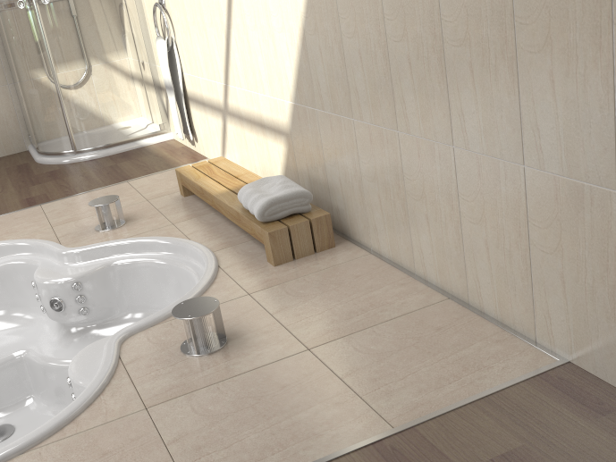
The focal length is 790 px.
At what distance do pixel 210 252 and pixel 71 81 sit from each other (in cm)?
245

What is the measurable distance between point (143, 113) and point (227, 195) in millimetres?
2085

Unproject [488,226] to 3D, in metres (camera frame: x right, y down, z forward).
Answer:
(0.50, -0.01, 2.23)

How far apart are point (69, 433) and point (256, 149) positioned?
2032mm

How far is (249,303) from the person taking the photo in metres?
2.70

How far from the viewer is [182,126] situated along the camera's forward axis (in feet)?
16.4

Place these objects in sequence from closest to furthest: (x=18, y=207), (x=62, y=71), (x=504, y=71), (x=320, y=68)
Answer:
(x=504, y=71)
(x=320, y=68)
(x=18, y=207)
(x=62, y=71)

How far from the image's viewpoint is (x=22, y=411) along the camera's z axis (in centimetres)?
352

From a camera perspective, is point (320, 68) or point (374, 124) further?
point (320, 68)

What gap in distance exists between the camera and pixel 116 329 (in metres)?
3.51

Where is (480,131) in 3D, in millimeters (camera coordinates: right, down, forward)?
(457, -263, 2133)

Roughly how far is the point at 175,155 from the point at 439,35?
298 cm

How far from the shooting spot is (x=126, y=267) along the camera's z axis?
3.45m

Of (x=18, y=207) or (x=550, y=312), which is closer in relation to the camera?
(x=550, y=312)

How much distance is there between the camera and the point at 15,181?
4.97 m

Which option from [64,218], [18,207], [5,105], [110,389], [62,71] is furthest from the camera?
[5,105]

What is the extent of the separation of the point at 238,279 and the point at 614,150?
1542mm

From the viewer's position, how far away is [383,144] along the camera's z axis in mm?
2645

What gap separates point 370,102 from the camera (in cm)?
265

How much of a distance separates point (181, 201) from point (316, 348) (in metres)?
1.83

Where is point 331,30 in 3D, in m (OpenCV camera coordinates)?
(0.08, -0.69, 2.76)

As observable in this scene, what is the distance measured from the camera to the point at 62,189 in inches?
181

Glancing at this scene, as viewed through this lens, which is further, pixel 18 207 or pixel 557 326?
pixel 18 207
